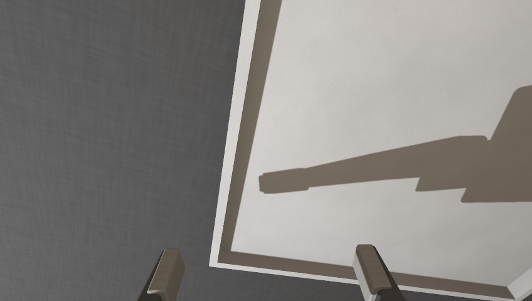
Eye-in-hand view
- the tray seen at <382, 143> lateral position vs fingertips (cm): right 6.4
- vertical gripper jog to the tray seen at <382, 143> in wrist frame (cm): up 3.4
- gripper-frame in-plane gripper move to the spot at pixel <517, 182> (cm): right 15.3, up 0.7
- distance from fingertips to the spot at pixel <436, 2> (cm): 13.0
